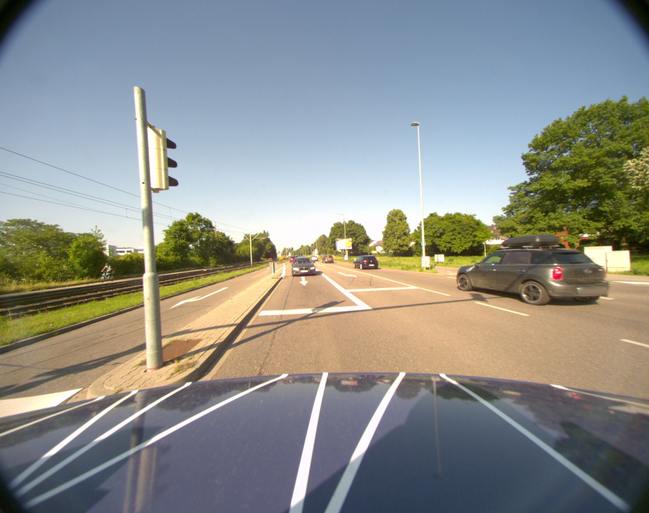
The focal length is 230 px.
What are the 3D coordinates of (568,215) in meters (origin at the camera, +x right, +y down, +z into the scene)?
(32.72, -5.81, 30.70)

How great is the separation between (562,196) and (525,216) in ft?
16.2

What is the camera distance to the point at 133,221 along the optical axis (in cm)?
275

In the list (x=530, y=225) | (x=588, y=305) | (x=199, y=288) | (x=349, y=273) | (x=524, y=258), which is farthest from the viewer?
(x=530, y=225)

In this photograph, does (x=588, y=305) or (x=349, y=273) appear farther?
(x=349, y=273)

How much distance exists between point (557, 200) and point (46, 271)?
6236 centimetres

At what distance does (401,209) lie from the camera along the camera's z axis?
70668 mm

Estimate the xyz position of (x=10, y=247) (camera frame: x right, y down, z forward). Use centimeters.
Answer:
(-8148, -294, 5891)

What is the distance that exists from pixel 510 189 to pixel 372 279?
40.3 meters

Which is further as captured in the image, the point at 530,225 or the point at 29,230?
the point at 29,230

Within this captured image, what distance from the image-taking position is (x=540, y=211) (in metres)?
33.4

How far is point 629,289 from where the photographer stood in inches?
188

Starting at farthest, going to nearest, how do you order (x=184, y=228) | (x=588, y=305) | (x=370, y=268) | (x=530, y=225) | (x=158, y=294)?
(x=184, y=228)
(x=530, y=225)
(x=370, y=268)
(x=158, y=294)
(x=588, y=305)

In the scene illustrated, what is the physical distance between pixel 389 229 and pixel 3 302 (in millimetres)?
69318

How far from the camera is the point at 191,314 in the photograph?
22.9 ft

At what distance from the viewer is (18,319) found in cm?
818

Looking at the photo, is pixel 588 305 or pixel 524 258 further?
pixel 524 258

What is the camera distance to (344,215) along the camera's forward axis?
1842 inches

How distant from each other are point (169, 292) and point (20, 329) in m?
5.51

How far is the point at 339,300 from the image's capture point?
8.22 m

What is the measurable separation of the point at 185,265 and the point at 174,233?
6476mm

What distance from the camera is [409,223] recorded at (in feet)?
234

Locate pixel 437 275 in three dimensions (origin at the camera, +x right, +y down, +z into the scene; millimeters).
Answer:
(7783, 1165, 15886)
